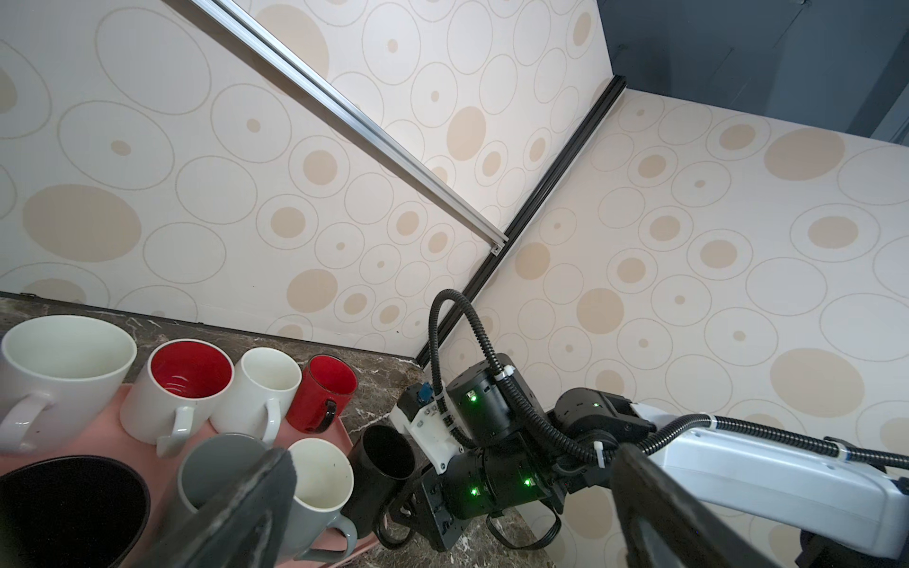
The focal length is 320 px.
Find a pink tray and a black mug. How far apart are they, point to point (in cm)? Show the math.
Pink tray: at (102, 440), depth: about 33.2 cm
Black mug: at (383, 442), depth: about 43.9 cm
Gap across the image: about 27.7 cm
Depth gap = 43.9 - 33.2 = 10.7 cm
Total distance = sqrt(gap across the image^2 + depth gap^2) = sqrt(27.7^2 + 10.7^2) = 29.7 cm
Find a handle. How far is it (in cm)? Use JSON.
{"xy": [172, 442], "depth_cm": 32.8}
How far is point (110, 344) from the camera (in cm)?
32.3
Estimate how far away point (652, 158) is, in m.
0.77
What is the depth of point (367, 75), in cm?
52.2
